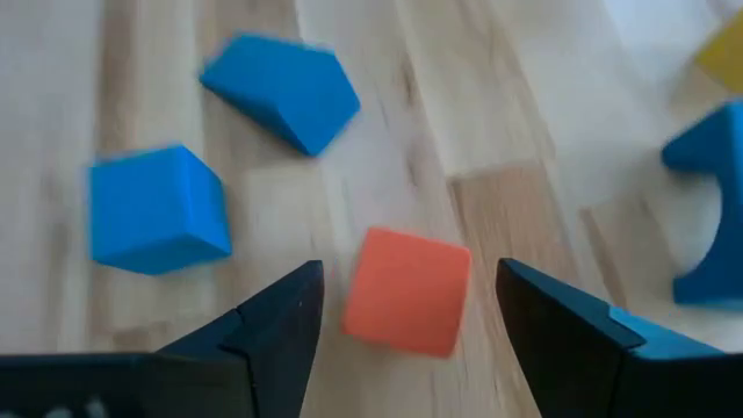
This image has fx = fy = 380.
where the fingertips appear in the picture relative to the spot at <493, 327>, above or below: Above
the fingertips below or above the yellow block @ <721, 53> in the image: Below
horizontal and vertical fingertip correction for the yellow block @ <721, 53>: 0.123 m to the right, 0.061 m up
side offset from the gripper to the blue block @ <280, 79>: 0.045 m to the left
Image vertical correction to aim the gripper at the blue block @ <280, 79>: Up
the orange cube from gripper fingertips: 0.011 m
